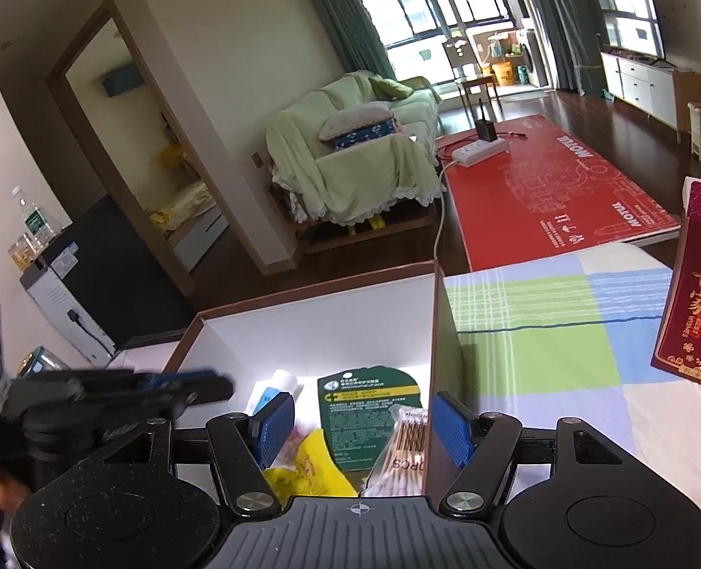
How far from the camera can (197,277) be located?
288.9 centimetres

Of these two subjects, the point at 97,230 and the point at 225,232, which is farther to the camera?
the point at 225,232

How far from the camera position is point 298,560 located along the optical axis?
0.040 meters

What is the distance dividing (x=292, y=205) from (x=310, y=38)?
2349mm

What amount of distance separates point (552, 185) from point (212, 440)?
0.776 m

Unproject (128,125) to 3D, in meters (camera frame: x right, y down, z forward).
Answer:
(-2.796, -2.065, 3.568)

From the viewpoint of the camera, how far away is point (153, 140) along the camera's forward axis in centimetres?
394.4

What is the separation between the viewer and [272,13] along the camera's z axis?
8.035ft

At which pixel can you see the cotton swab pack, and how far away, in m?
(404,446), 0.236 m

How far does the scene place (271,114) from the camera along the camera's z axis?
7.317ft

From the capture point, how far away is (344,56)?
3.690m

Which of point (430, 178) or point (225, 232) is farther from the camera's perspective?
point (225, 232)

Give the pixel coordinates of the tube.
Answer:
[277,388]

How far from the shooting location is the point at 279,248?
2173mm

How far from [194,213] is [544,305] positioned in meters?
3.477

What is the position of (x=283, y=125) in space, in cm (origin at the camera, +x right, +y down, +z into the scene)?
(-37.6, -89.7, 184.6)

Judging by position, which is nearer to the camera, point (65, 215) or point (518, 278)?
point (518, 278)

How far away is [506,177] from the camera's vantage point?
750mm

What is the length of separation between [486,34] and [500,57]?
0.403 m
